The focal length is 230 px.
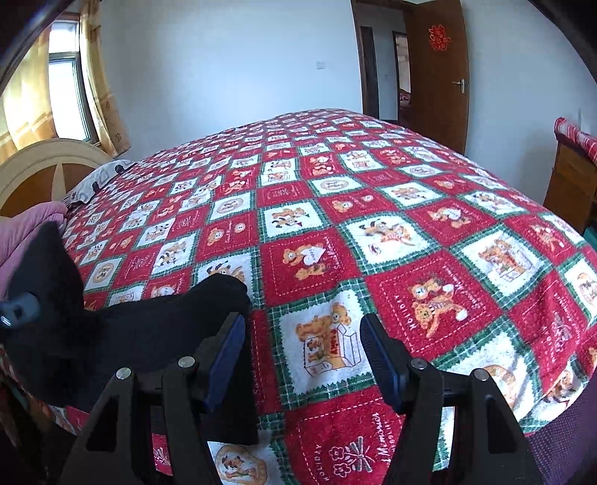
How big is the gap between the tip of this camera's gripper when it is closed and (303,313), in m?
0.07

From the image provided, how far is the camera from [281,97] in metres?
1.91

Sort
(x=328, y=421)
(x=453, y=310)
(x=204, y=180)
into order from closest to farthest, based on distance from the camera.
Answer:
1. (x=328, y=421)
2. (x=453, y=310)
3. (x=204, y=180)

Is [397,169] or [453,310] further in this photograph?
[397,169]

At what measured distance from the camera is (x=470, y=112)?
1462 mm

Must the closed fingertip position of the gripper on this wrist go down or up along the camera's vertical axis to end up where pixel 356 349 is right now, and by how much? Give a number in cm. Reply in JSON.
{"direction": "down", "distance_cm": 3.3}

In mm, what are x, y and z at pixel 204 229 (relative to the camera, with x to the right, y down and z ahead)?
(-158, -45, 351)

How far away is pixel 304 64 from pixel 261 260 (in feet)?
7.90

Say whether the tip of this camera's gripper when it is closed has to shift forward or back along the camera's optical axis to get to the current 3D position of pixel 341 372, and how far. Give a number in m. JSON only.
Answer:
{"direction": "forward", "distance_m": 0.021}

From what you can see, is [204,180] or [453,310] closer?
[453,310]

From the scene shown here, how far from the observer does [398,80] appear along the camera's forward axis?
3.06 m

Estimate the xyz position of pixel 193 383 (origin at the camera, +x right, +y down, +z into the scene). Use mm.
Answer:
(-37, 44, 65)

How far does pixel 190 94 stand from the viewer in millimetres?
1654

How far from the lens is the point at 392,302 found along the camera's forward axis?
0.585 feet

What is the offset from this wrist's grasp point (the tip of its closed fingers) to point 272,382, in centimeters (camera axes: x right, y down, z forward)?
(-2.3, 6.2, 3.0)

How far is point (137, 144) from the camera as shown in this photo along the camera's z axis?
70.67 inches

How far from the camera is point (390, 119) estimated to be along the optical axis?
3559 mm

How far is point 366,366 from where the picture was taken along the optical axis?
147 mm

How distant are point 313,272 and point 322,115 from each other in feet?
3.72

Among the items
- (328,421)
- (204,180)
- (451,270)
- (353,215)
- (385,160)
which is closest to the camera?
(328,421)

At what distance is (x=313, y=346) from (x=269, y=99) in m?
2.41

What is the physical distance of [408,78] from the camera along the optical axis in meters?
2.92

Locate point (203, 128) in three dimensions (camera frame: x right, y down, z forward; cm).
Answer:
(-99.6, -131.2, 192.8)

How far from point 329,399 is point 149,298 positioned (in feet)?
0.77

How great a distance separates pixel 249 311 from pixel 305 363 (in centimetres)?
7.5

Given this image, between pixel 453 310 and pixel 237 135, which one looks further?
pixel 237 135

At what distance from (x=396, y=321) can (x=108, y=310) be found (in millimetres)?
350
